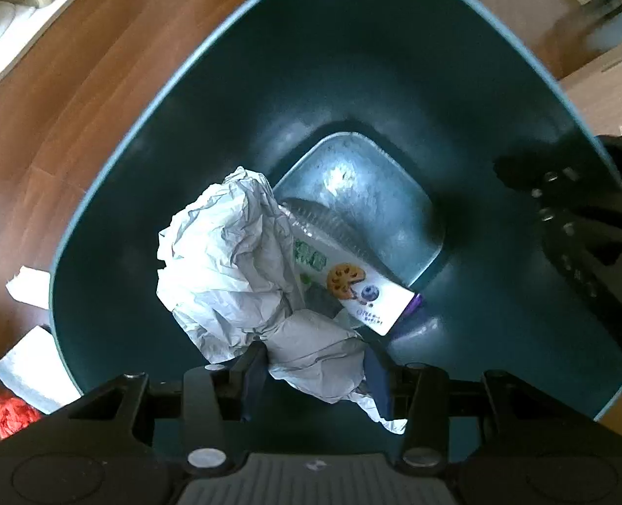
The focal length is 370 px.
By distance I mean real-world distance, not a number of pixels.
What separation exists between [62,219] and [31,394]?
0.202m

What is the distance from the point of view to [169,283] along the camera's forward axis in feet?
0.465

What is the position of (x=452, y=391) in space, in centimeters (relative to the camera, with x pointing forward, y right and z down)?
(8.7, 3.7, 3.7)

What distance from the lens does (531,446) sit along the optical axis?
0.176 feet

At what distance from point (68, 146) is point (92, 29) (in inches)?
8.00

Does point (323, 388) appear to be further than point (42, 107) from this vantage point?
No

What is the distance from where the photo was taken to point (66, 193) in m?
0.352

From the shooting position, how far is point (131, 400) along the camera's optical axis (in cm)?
7.6

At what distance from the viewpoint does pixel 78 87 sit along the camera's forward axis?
1.226ft

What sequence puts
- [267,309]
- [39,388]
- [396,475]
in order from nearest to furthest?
[396,475], [267,309], [39,388]

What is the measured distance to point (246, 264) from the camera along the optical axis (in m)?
0.138

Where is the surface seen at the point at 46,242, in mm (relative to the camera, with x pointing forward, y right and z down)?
(334, -300, -14)

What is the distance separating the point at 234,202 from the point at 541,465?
5.03 inches

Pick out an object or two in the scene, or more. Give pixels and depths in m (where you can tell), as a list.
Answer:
- bin (368, 191)
- crumpled paper (231, 269): 0.134 m

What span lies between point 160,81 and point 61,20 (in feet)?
0.763

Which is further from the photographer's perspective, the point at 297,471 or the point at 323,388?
the point at 323,388

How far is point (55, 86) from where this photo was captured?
14.23 inches

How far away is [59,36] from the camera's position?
37.0cm
